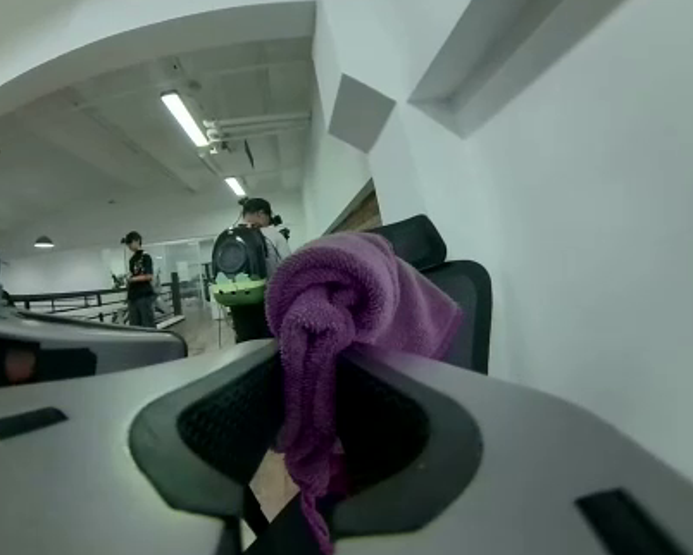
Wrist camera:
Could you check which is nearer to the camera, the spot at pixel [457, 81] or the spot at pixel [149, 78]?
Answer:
the spot at pixel [457, 81]
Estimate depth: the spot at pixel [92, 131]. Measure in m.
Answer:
2.260 meters
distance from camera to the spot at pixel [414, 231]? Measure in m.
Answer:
0.721 meters
